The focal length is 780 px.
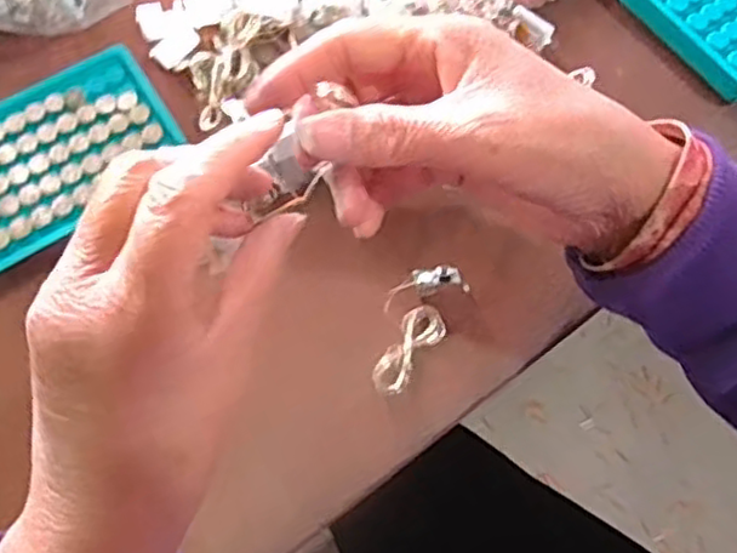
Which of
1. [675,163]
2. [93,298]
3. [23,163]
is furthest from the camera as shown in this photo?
[23,163]

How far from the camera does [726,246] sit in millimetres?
258

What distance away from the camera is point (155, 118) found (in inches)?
16.68

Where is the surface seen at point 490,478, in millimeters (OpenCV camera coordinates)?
(90, 147, 598)

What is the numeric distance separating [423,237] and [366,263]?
0.109 ft

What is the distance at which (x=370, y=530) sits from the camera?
0.596m

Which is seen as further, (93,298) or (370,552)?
(370,552)

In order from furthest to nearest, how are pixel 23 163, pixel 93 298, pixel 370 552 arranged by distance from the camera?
pixel 370 552
pixel 23 163
pixel 93 298

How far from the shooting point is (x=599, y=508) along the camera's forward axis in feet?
3.544

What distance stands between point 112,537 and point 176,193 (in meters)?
0.099

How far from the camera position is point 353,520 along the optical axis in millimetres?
597

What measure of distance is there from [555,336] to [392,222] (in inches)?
3.89

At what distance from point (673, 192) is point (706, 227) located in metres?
0.019

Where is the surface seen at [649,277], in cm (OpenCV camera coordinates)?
(9.8, -0.1, 27.3)

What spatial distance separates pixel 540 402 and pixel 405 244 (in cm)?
75.4

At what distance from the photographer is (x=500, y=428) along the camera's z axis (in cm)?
108.8

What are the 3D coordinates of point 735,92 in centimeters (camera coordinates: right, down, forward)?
(20.0, -10.1, 41.7)

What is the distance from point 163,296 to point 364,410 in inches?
7.21

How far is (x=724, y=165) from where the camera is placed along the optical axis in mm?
255

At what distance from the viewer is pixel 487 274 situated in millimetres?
397

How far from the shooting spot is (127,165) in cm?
21.8

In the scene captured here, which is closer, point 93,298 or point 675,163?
point 93,298
